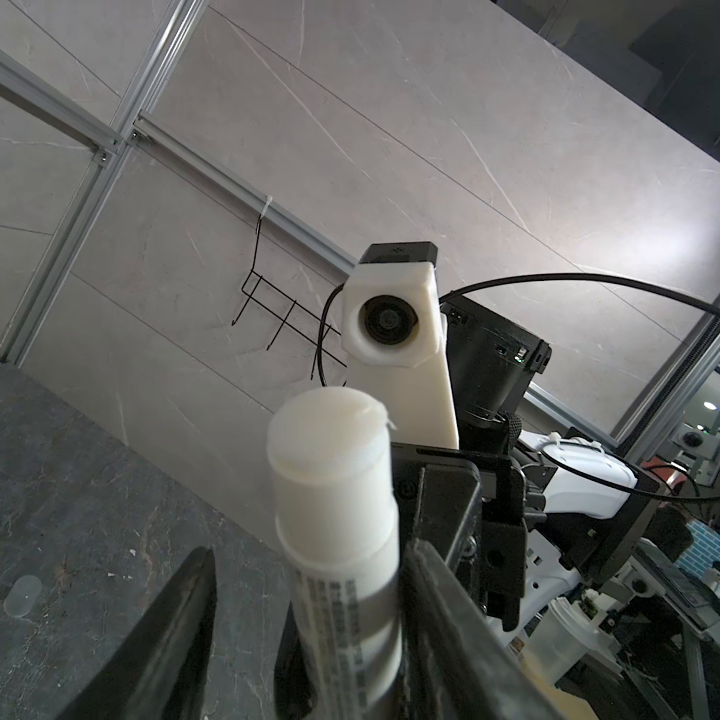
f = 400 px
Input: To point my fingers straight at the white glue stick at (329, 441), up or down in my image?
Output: up
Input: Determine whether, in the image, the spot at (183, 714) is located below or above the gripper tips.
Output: below
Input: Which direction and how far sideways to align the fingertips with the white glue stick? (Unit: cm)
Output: right 0.4 cm
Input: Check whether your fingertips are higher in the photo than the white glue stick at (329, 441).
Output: no
